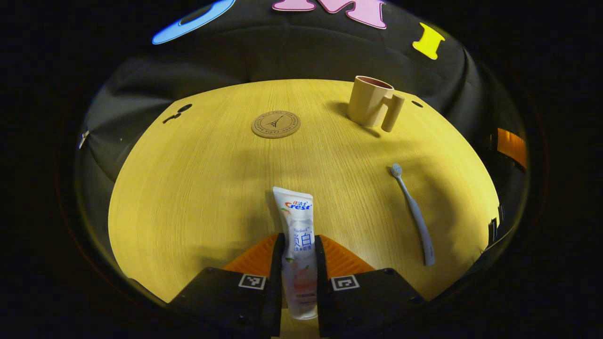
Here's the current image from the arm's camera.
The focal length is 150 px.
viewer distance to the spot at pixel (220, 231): 0.14 m.
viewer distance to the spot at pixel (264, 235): 0.15 m.
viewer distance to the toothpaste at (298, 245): 0.12 m.
